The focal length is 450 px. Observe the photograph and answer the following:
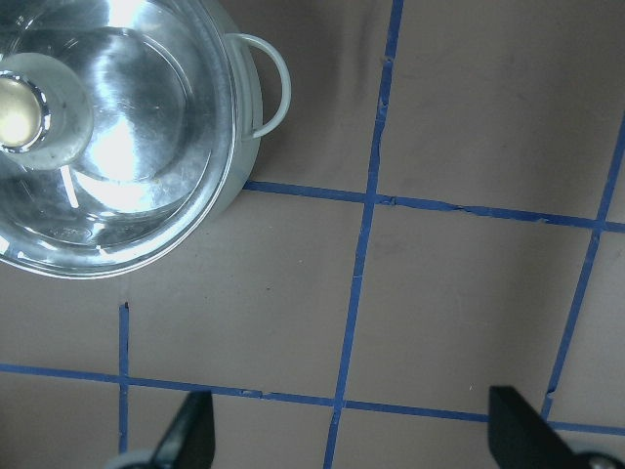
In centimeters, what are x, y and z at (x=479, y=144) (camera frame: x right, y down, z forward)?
(16.0, -8.8, 44.2)

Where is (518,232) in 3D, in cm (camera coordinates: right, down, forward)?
(20.8, -0.3, 46.4)

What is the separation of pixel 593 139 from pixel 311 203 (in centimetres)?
28.2

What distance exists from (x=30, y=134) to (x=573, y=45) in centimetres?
44.8

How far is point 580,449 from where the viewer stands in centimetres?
52.7

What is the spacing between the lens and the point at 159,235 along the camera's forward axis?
33.7 centimetres

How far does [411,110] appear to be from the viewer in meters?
0.435

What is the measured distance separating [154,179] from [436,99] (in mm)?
270

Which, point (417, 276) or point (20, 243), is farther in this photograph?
point (417, 276)

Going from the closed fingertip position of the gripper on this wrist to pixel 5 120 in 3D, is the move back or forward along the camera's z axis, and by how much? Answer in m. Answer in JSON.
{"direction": "forward", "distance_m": 0.092}

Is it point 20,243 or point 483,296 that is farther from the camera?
point 483,296

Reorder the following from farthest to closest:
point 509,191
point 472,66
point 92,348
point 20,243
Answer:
point 92,348
point 509,191
point 472,66
point 20,243

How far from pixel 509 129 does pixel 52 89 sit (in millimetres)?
383

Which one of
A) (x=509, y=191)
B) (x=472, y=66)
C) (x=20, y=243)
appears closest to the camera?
(x=20, y=243)

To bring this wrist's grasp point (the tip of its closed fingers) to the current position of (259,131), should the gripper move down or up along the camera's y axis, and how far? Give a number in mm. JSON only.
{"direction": "up", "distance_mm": 131}

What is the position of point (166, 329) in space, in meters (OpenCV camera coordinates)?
(-0.162, 0.104, 0.496)

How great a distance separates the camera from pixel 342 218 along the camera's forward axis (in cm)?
46.2

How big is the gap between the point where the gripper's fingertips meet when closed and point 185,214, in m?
0.217

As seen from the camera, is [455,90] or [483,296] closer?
[455,90]

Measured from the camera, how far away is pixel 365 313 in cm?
48.8

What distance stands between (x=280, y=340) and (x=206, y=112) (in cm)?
25.3

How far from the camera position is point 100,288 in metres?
0.485

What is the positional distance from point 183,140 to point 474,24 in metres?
0.284

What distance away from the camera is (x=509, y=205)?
0.457m

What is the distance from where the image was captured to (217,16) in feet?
1.008

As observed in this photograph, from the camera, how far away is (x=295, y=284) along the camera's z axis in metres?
0.481

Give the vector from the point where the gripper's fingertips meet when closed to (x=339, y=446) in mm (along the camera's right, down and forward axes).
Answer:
(17, 189, 369)
